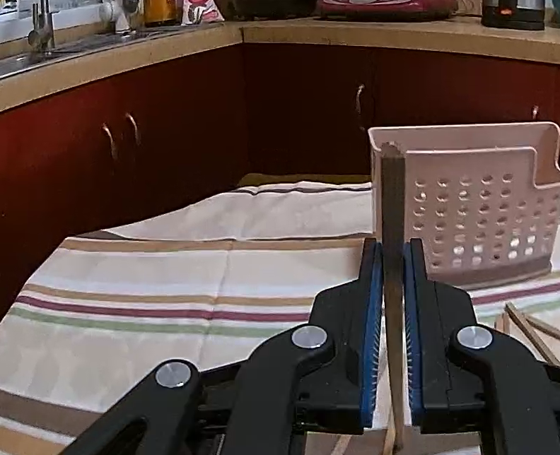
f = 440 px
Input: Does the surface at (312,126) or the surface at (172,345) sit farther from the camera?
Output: The surface at (312,126)
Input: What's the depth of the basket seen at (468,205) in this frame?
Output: ~34.2 cm
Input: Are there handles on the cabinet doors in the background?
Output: Yes, there are.
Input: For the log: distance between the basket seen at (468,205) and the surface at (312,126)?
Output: ~68.2 cm
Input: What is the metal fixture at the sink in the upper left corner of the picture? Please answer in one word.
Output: Faucet
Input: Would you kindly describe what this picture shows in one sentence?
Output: A black robotic gripper holds a thin wooden stick upright above a striped cloth, with a pink perforated plastic container nearby and dark red kitchen cabinets in the background.
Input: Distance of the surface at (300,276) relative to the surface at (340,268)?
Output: ~4.2 cm
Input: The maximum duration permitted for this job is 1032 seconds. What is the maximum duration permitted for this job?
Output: The maximum permitted duration is 1032 seconds.
